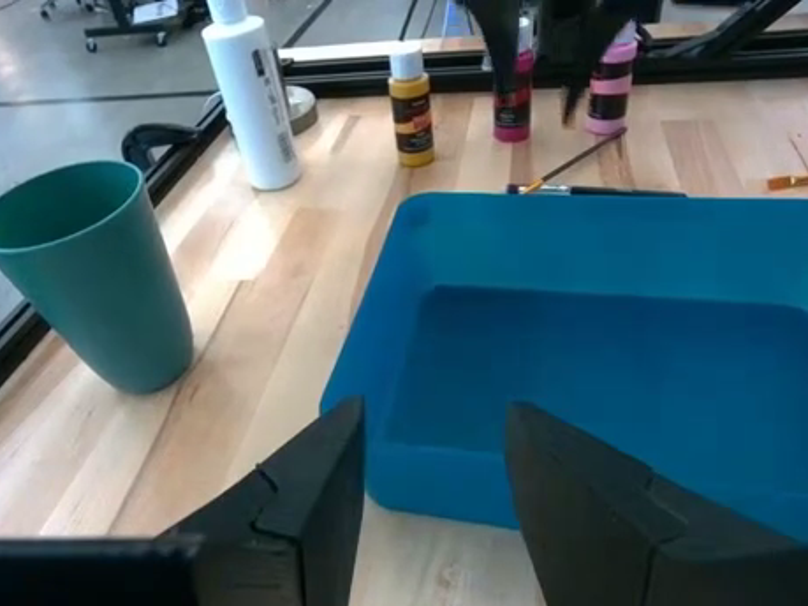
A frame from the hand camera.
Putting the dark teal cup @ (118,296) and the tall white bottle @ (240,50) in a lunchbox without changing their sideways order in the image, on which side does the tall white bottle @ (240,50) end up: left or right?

right

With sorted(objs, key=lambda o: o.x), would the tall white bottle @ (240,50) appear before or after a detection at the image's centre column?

before

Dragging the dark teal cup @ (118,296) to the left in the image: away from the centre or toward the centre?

away from the centre

